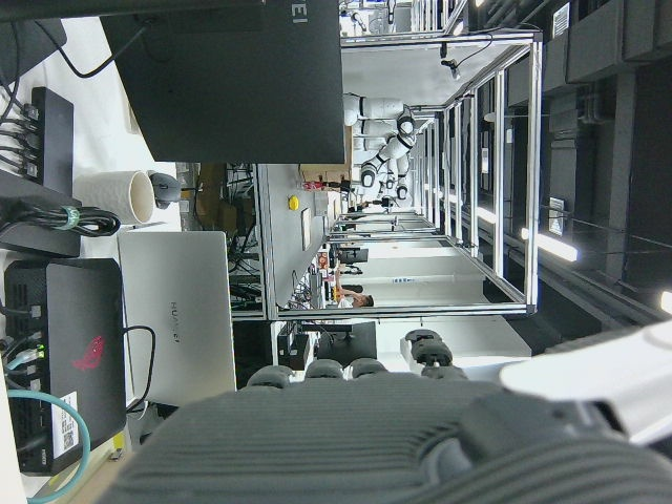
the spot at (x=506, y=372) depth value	0.100m
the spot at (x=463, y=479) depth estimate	0.069m
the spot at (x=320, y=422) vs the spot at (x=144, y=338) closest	The spot at (x=320, y=422)
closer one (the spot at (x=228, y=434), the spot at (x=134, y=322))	The spot at (x=228, y=434)
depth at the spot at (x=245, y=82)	0.712m
